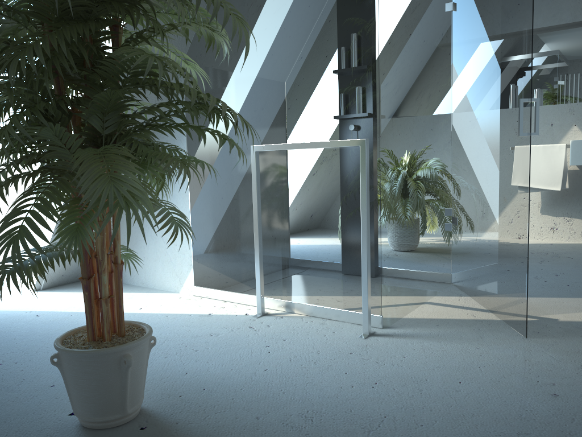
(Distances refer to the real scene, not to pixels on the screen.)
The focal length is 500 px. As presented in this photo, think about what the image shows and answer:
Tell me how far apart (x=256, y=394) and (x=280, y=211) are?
3.58 feet

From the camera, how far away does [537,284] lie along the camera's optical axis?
10.0 ft

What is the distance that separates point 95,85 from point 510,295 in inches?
75.1

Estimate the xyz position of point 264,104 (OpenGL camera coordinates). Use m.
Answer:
(-0.13, 0.58, -2.57)

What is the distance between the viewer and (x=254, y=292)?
274 cm

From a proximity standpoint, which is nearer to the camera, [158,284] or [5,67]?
[5,67]

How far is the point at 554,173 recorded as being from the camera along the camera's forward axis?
437 centimetres

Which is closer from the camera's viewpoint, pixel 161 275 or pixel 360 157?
pixel 360 157

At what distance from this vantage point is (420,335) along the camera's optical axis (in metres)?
2.22

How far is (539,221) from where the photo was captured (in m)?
4.66

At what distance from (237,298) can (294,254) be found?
1.58 feet

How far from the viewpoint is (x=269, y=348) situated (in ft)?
6.93

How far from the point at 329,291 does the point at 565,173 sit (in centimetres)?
298

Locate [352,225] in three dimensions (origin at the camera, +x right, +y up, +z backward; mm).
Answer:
(286, -33, -2356)

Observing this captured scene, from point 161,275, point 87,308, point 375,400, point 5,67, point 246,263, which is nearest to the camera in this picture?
point 5,67

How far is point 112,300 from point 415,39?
2438 millimetres

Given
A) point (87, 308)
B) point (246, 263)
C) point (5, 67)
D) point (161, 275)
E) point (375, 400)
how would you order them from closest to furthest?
point (5, 67) < point (87, 308) < point (375, 400) < point (246, 263) < point (161, 275)

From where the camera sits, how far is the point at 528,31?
2037 mm

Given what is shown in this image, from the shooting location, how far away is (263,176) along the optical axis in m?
2.63

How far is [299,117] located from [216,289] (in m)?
1.11

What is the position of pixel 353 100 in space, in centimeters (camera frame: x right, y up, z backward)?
(28, 53, -228)

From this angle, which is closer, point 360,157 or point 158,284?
point 360,157

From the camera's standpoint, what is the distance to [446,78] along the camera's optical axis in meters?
3.02
